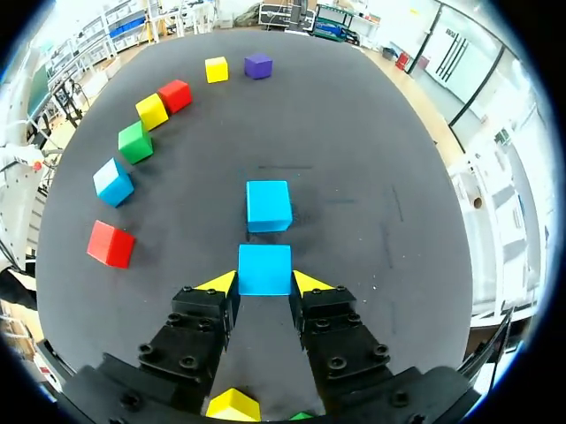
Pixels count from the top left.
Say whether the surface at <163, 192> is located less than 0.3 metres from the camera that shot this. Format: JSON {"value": true}
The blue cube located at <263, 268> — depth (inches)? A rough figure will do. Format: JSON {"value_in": 4}
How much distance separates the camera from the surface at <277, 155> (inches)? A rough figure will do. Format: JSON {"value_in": 7}
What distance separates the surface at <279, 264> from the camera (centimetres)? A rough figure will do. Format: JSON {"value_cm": 10}
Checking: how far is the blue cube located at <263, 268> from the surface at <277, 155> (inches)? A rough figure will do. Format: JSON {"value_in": 5}
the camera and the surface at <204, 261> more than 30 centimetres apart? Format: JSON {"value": false}
